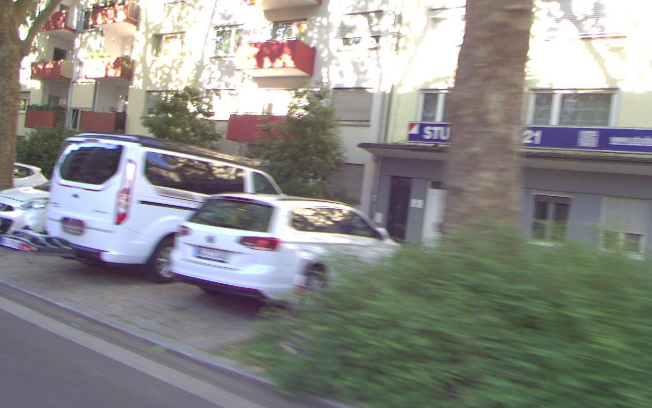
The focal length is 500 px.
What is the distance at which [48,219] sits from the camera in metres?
7.70

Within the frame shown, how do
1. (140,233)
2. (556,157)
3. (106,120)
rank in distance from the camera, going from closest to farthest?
(140,233), (556,157), (106,120)

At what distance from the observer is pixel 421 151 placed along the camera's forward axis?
15743mm

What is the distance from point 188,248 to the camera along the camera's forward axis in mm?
6230

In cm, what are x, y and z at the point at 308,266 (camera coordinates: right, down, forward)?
(-17, 61, 516)

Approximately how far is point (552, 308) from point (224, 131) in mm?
19899

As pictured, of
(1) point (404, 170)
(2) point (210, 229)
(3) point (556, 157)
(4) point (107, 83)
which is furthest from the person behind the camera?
(4) point (107, 83)

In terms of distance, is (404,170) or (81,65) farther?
(81,65)

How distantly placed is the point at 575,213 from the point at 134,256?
12.6 m

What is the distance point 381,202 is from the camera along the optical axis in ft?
59.1

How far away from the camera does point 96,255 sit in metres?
6.96

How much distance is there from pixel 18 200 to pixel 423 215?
12.1 meters

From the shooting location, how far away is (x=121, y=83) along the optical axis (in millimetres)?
27328

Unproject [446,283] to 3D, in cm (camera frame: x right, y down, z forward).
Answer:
(96, 61, 397)

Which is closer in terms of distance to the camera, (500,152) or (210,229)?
(500,152)

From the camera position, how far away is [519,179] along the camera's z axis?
18.4 ft

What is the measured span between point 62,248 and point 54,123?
25.8 meters

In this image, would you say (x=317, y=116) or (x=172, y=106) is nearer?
(x=317, y=116)

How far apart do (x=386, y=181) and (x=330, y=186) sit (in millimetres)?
2572

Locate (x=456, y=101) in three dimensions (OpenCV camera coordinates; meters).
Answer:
(1.48, -1.11, 5.64)

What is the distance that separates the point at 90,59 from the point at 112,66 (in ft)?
6.84

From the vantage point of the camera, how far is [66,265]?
8041mm

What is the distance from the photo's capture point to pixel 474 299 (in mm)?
4009
